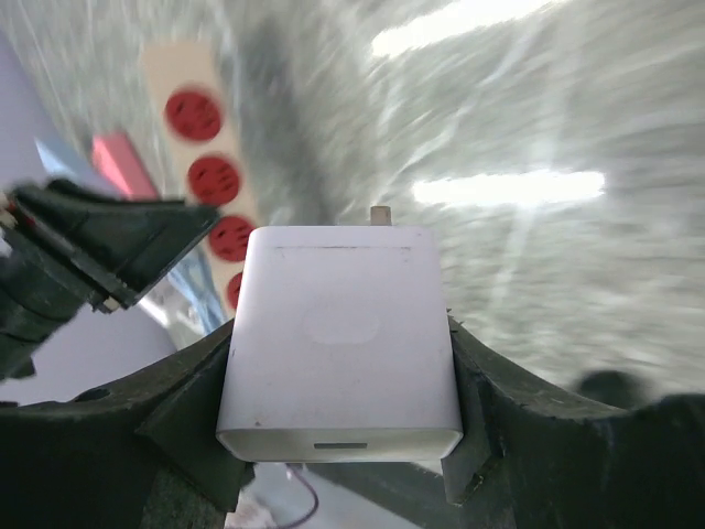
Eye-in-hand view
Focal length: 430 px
The picture puts the surface at <356, 161> at a depth of 32.3 centimetres.
The picture puts the surface at <592, 263> at a depth of 25.3 centimetres.
The picture puts the surface at <62, 246> at a depth of 27.5 centimetres.
The picture puts the surface at <336, 130> at a depth of 32.0 centimetres.
The picture puts the surface at <602, 330> at a depth of 26.9 centimetres.
The picture puts the surface at <127, 36> at a depth of 42.3 centimetres.
Measured in 3D, the distance from the surface at <602, 330> to the surface at <62, 246> is 34.7 centimetres.
Measured in 3D, the distance from the surface at <127, 36> to the surface at <592, 263> is 46.2 centimetres.
